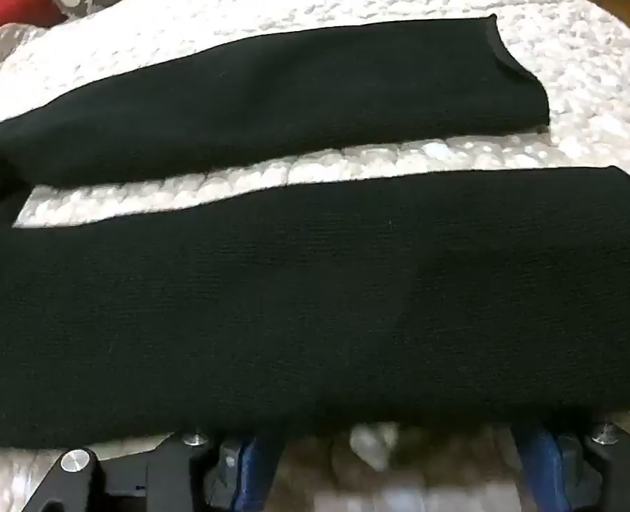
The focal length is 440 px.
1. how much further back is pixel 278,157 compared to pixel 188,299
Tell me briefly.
2.4 inches.
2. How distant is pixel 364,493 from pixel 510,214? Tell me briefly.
The distance is about 3.8 inches.
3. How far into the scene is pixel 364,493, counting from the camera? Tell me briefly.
4.2 inches or so.
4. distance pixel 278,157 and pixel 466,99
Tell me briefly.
About 3.6 inches.
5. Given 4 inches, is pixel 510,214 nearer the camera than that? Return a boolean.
false
